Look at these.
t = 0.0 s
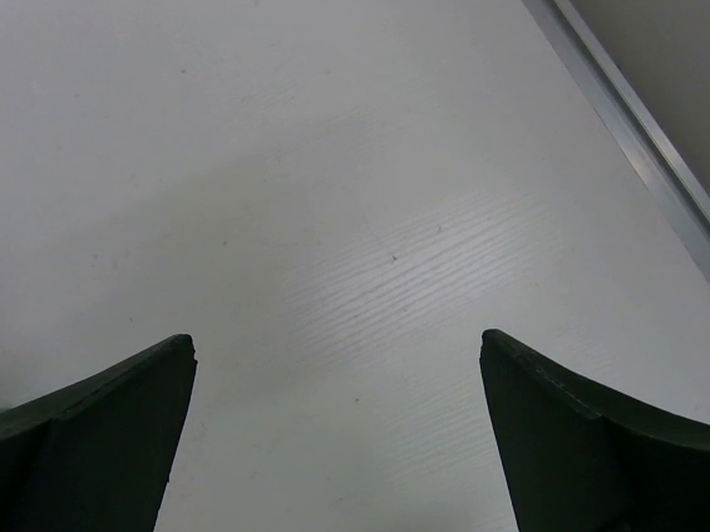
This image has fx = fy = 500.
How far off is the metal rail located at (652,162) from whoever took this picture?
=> 35.5 cm.
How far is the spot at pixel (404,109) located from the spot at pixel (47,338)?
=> 31.5 cm.
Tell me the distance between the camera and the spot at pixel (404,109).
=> 37.9 cm.
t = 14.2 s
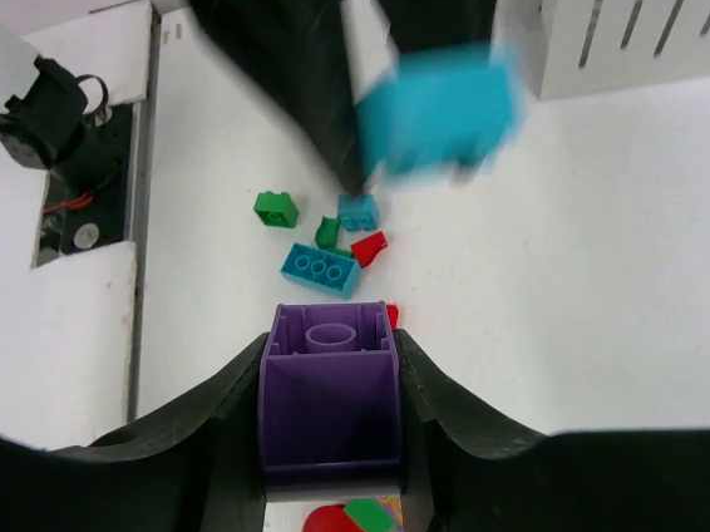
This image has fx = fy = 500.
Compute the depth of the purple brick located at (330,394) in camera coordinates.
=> 11.5 cm.
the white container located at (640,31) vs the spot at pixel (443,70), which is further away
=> The white container located at (640,31).
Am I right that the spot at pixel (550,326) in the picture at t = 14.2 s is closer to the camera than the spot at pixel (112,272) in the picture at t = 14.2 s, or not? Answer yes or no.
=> Yes.
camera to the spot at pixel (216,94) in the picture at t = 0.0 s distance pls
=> 39.7 cm.
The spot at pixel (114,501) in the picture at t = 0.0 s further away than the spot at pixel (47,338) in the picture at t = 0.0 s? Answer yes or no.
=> No.
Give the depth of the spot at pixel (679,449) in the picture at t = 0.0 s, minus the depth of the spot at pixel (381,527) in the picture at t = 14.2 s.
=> -27.1 cm.
